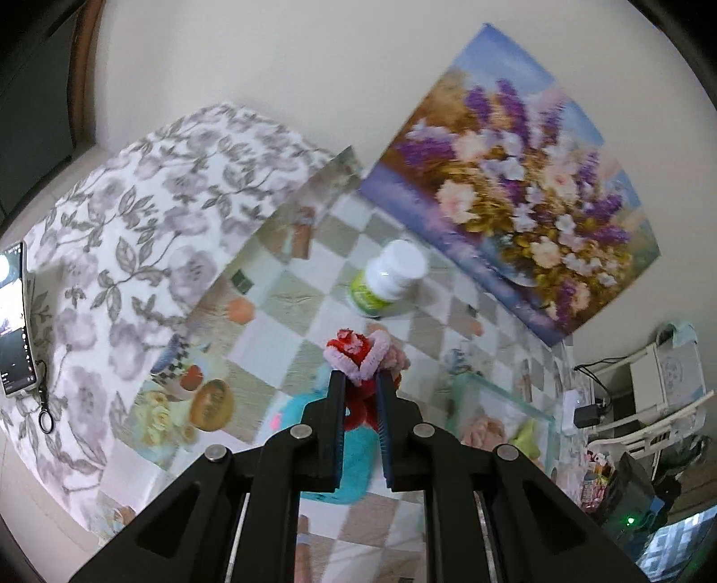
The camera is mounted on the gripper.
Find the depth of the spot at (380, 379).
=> 10.7 centimetres.
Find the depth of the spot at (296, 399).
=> 19.3 centimetres.
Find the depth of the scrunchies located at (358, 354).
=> 11.2 centimetres.
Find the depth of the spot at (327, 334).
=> 31.9 centimetres.
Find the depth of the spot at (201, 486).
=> 5.0 centimetres.
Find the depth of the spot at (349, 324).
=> 33.9 centimetres.
